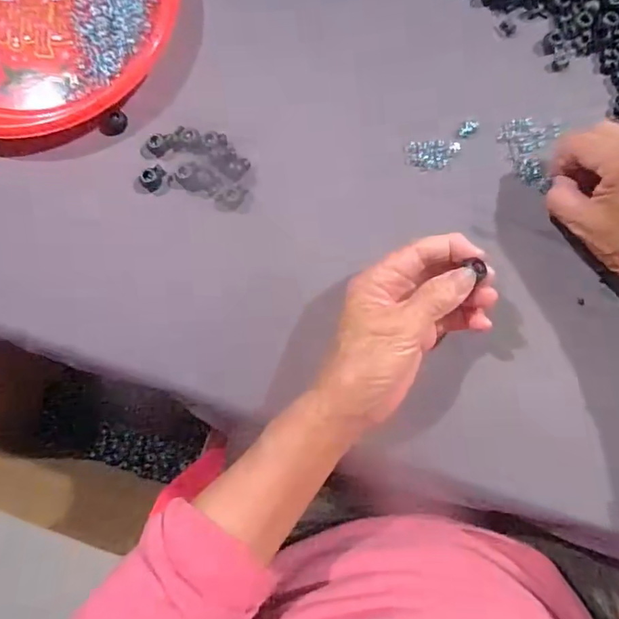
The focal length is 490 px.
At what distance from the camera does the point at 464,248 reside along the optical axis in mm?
291

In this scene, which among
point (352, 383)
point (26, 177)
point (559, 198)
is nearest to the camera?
point (352, 383)

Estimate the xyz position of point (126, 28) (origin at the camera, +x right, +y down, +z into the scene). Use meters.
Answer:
(-0.142, -0.220, 0.376)

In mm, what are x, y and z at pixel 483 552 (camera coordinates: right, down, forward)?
(132, 181, 369)

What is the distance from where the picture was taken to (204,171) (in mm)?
358

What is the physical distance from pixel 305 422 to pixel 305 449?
0.052 feet

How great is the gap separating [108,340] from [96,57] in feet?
0.861

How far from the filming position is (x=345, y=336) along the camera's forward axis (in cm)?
29.0

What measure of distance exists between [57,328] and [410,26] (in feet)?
1.324

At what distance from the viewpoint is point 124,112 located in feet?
1.209

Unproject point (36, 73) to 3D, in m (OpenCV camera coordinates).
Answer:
(-0.212, -0.185, 0.380)

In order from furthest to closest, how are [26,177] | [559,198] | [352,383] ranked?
1. [26,177]
2. [559,198]
3. [352,383]

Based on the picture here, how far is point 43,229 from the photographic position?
0.435m

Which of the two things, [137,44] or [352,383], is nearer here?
[352,383]

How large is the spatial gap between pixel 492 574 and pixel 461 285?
0.217 meters

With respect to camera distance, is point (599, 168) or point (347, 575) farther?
point (347, 575)

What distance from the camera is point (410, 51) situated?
392mm

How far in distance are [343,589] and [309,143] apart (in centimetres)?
33.8

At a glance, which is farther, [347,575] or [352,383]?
[347,575]

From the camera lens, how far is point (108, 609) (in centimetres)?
29.4

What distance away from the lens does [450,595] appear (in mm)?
327

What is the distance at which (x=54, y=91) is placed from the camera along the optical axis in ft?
1.234
